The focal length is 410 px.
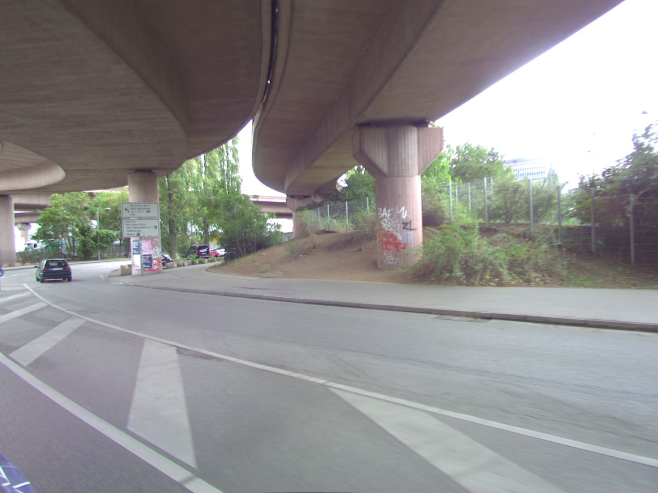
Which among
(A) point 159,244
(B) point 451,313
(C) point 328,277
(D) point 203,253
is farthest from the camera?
(D) point 203,253

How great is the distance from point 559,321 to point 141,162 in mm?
25174

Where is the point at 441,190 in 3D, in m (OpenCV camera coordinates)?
(5.92, -2.90, 21.87)

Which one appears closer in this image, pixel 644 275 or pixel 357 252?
pixel 644 275

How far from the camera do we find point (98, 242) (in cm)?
6649

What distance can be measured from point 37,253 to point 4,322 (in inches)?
2531

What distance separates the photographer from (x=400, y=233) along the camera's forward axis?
685 inches

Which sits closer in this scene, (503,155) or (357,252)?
(357,252)

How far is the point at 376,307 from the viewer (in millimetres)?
10254

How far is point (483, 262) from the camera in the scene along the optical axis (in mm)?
14105

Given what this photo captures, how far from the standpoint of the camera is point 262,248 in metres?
34.3

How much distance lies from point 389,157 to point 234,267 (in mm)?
13874

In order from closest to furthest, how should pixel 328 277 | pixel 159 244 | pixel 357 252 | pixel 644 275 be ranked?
pixel 644 275 → pixel 328 277 → pixel 357 252 → pixel 159 244

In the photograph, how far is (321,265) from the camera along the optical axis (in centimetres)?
2047

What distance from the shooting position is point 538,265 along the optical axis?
14001mm

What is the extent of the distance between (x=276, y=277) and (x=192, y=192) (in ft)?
143

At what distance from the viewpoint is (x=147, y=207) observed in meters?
27.1

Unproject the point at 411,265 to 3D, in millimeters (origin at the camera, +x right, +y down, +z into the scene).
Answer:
(3460, 764, 17474)

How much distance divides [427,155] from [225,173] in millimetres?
64311

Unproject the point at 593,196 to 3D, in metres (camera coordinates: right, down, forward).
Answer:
(8.85, -1.63, 14.12)

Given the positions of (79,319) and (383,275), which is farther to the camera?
(383,275)

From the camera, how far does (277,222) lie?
33.1m

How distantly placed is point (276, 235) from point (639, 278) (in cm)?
2367
